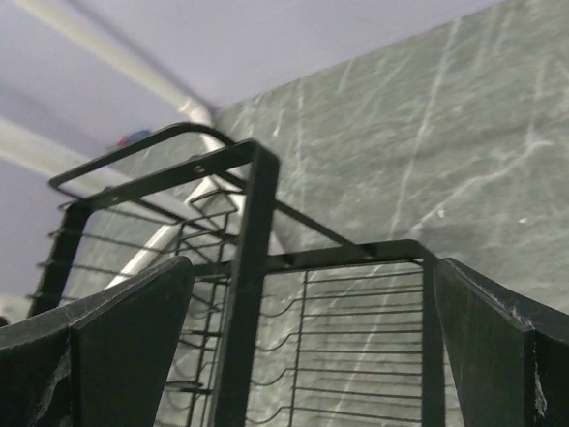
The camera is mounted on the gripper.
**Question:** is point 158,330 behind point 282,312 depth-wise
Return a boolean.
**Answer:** False

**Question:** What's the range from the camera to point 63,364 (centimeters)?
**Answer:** Around 8.2 cm

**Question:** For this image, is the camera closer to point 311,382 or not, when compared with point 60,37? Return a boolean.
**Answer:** True

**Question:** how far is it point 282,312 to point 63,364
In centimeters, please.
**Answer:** Around 41.4 cm

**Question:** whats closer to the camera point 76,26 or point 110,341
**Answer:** Point 110,341

